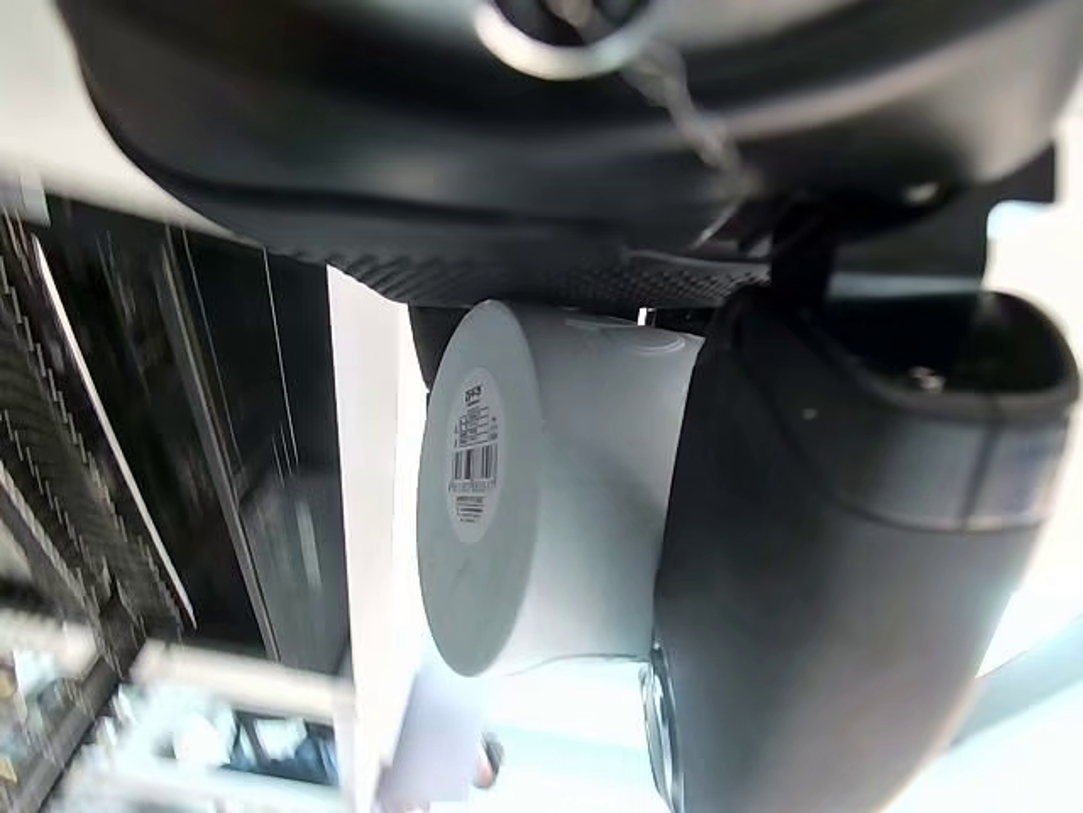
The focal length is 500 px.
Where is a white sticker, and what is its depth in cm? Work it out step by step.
Pixel: (476, 422)
Opposite edges: (470, 543), (482, 369)
Size in the image = √((482 - 470)² + (543 - 369)²) = 174 px
Physical size ≈ 2.9 cm
Depth = focal length × physical size / size in the image = 500 × 2.9 / 174 = 8.3 cm
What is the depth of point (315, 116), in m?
0.04
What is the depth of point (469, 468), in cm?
8.5
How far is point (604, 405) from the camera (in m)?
0.07
